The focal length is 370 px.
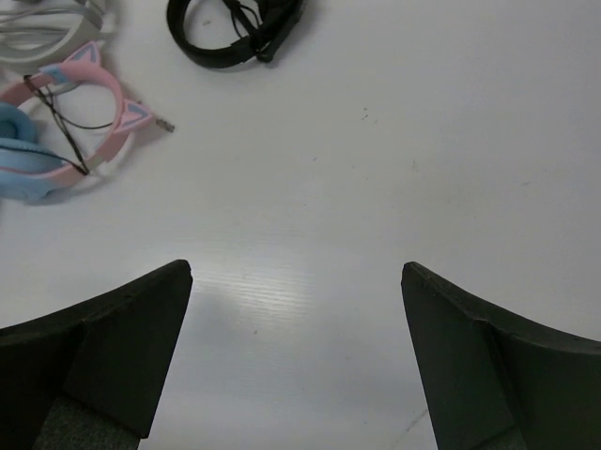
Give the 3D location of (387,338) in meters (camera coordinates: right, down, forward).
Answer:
(0.081, 0.120, 0.379)

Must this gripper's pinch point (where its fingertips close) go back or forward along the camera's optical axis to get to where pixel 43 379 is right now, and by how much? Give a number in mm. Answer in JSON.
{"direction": "back", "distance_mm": 81}

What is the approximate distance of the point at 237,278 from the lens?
16.27 inches

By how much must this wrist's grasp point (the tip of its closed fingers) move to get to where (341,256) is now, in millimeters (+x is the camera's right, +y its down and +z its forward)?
(42, 18, 258)

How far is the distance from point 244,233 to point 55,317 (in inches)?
13.38

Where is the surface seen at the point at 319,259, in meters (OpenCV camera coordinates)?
(0.012, 0.041, 0.410)

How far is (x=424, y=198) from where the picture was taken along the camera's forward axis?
0.415 m

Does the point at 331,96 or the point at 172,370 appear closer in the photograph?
the point at 172,370

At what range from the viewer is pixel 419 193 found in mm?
418

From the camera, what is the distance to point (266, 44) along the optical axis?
465mm

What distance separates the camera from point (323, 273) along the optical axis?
405mm

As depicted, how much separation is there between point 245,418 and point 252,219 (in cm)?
21.1

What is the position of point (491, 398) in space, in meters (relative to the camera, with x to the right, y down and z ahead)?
(0.038, 0.037, 0.076)

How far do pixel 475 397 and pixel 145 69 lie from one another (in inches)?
22.11

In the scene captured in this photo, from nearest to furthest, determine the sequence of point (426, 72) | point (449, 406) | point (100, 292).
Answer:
point (449, 406)
point (100, 292)
point (426, 72)

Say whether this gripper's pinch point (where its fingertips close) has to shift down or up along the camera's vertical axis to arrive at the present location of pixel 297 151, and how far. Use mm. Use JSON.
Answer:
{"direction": "up", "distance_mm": 105}

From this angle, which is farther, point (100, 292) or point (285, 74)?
point (285, 74)

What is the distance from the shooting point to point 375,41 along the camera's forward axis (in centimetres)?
48.0

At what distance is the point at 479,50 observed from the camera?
461mm

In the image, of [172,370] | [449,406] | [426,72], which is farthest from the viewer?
[426,72]

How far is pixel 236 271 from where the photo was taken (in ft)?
1.364

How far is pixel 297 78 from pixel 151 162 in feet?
0.708

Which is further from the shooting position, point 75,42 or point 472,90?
point 75,42

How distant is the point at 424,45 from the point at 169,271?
0.466 metres

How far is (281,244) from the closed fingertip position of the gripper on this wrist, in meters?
0.271

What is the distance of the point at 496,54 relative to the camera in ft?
1.498

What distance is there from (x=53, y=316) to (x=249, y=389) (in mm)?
330
